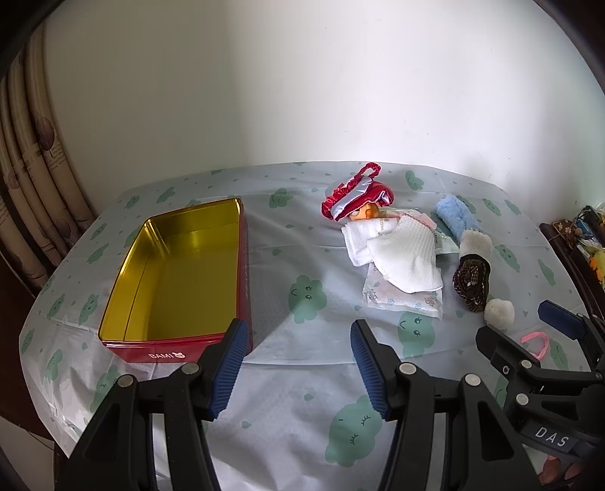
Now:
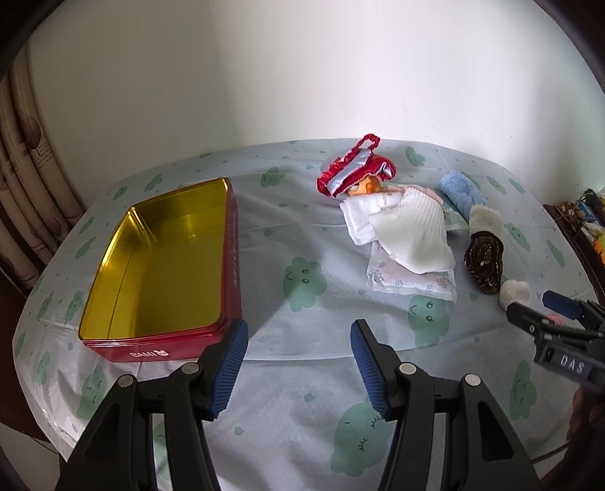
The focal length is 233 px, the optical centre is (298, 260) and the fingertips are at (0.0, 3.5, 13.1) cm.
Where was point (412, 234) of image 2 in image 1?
[404, 258]
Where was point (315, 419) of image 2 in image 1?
[312, 415]
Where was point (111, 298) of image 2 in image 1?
[128, 303]
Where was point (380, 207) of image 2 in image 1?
[377, 232]
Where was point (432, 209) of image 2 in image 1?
[423, 235]
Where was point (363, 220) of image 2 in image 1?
[361, 243]
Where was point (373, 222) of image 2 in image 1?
[370, 246]
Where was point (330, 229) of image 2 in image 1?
[332, 250]
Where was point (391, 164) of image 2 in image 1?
[389, 192]
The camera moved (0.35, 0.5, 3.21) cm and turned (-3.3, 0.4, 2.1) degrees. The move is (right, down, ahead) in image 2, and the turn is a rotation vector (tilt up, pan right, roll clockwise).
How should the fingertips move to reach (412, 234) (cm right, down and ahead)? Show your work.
Same point in image 1: (404, 258)
Lens distortion: too large to triangulate
Depth by eye ~ 20.7 cm
Right of the camera ~ 11.1 cm
Down from the camera ~ -2.5 cm
From the fingertips = (right, down, depth) - fingertips = (11.1, -2.5, 20.7) - (0.0, 3.5, 13.1) = (11.1, -6.0, 7.6) cm
Between the fingers? no
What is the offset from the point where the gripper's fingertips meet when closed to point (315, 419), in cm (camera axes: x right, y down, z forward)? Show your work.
Same point in image 1: (312, 415)
Lens distortion: significant, but it mostly cancels in the depth
With the camera's turn undone = (312, 415) rotated by (3.3, -0.4, -2.1) degrees = (315, 396)
Parallax in y = 396 - 419 = -23 px
Pixels from centre = 396 - 260 = 136 px
Depth = (focal length * move down - pixels from centre * move ahead) / parallax = (233 * 0.5 - 136 * 3.21) / (-23) = (116.5 - 436.56) / (-23) = -320.06 / (-23) = 13.9 cm
Right of the camera ~ 1.2 cm
Down from the camera ~ 11.5 cm
From the fingertips = (right, down, depth) - fingertips = (1.2, 11.5, 13.9) - (0.0, 3.5, 13.1) = (1.2, 8.0, 0.8) cm
Between the fingers? no
